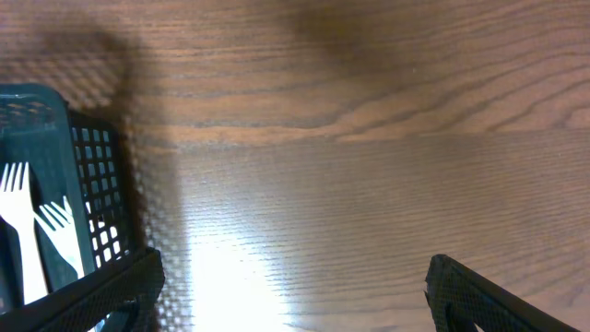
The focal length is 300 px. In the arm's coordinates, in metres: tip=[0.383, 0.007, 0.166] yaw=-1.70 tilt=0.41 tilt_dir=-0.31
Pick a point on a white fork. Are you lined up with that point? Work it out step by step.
White fork: pixel (17, 213)
Going straight down, the gripper lands at: (278, 197)
Error right in the image: about -0.217 m
Error up in the image: about -0.012 m
Image right, in the arm's axes = (cos(yaw), sin(yaw)) = (cos(-1.70), sin(-1.70)) = (-0.129, -0.992)
Image up, in the arm's axes = (-sin(yaw), cos(yaw)) = (0.992, -0.129)
Move = error right * image right + error up * image up = -0.217 * (-0.129, -0.992) + (-0.012) * (0.992, -0.129) = (0.016, 0.217) m
Target = tip + move = (0.383, 0.007) + (0.016, 0.217) = (0.399, 0.224) m
Distance to move = sqrt(0.016^2 + 0.217^2) = 0.218 m
Lined up (within 0.02 m)? 0.218 >= 0.02, so no
